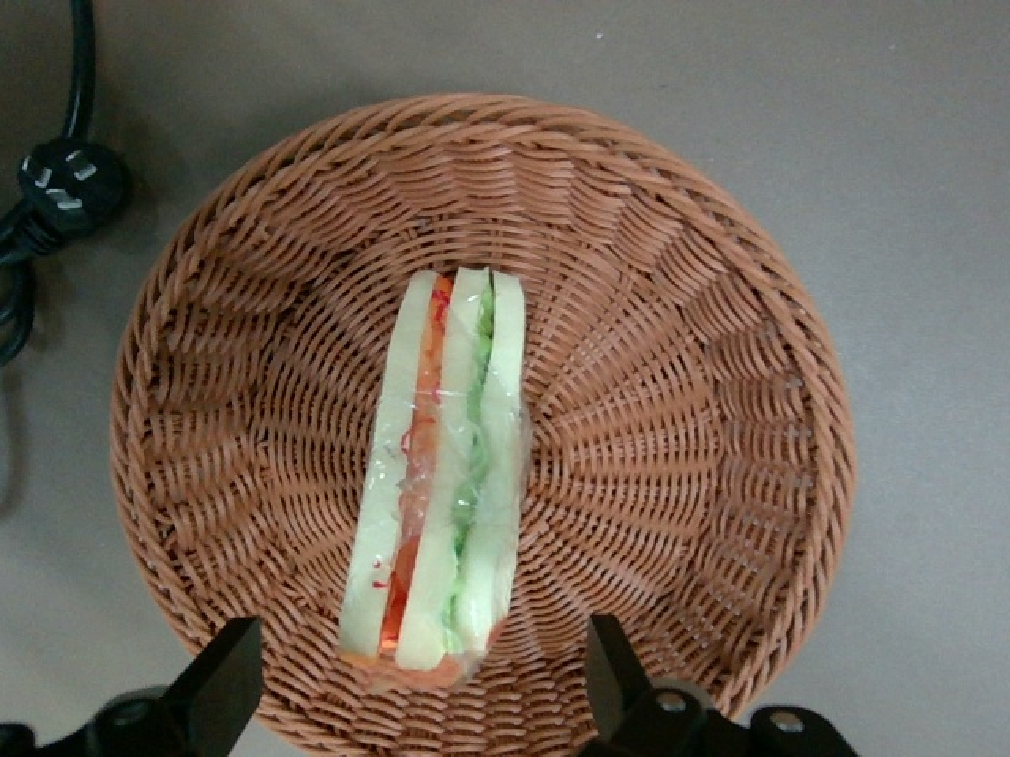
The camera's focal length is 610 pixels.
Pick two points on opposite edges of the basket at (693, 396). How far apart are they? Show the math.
Actual span ≈ 28.8 cm
Opposite edges: (112, 425), (851, 425)
Apparent span = 851 - 112 = 739 px
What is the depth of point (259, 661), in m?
0.14
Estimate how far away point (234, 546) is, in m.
0.29
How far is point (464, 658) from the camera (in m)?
0.18
